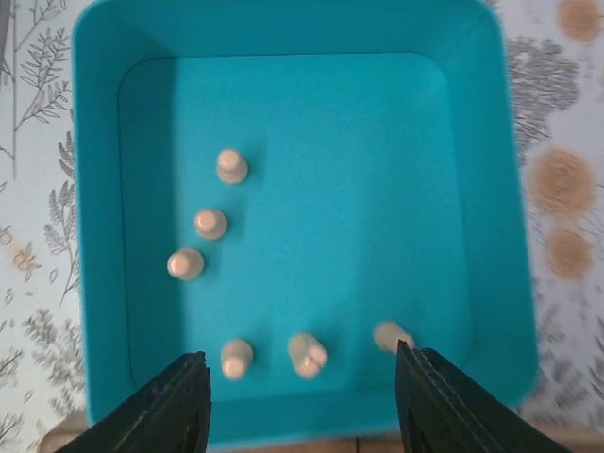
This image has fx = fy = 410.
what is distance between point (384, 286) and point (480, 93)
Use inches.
About 4.3 inches.

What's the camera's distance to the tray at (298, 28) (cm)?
It's about 19.7 centimeters away.

